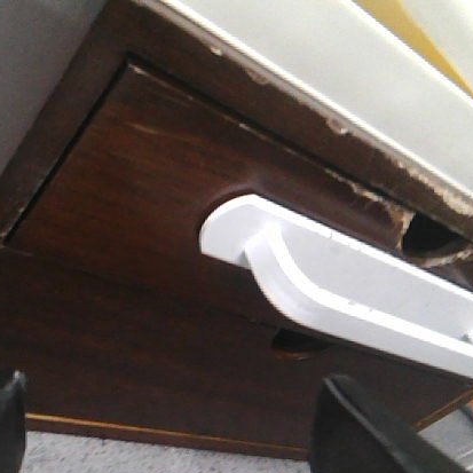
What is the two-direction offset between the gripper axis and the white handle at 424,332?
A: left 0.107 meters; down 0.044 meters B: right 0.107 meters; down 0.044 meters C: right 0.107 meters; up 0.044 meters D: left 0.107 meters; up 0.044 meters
B
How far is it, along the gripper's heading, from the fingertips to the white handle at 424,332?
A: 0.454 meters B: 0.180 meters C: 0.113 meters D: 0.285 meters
C
